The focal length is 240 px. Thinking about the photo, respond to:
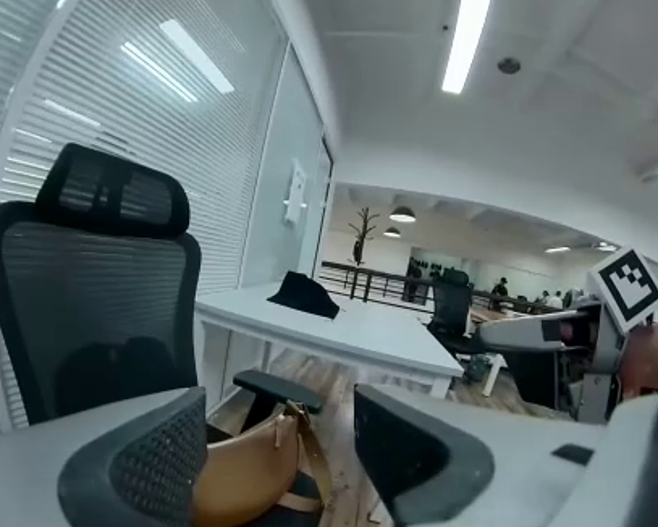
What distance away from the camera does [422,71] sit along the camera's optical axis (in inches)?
108.01

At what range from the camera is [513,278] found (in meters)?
4.274

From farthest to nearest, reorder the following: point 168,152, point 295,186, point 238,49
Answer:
point 295,186 > point 238,49 > point 168,152

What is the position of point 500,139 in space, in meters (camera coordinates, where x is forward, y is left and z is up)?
(3.176, -2.605, 1.824)

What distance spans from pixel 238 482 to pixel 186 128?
3.397 ft

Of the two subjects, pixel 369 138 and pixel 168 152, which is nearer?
pixel 168 152

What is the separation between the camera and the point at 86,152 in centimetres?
33.3

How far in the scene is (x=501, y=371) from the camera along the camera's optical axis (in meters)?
3.048

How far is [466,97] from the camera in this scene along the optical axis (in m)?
3.119

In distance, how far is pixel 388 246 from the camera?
15.391 ft

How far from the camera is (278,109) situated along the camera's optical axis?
140.2cm

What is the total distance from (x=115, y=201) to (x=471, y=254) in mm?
5098

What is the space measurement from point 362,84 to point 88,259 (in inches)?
156.95

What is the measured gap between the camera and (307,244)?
291.4 cm

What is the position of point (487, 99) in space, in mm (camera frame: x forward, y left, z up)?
(3002, -2398, 2377)

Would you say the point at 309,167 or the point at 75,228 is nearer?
the point at 75,228

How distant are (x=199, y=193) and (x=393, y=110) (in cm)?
353.1

